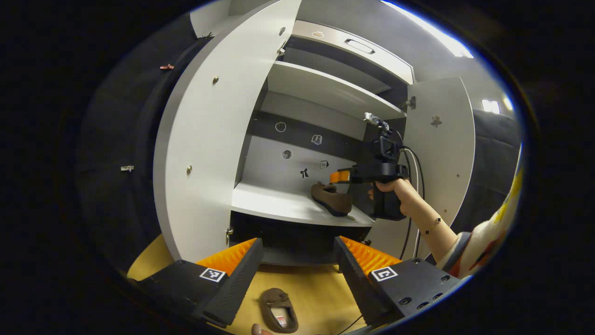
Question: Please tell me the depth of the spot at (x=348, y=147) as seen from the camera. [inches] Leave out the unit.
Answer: 26.3

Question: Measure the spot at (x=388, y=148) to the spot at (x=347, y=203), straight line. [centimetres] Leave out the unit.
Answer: 23.7

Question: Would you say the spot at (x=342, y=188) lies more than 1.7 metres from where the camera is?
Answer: no

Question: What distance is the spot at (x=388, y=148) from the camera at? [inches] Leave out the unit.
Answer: 11.0

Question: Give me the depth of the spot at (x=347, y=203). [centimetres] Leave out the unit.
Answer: 43.5

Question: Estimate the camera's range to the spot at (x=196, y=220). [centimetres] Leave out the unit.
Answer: 14.6

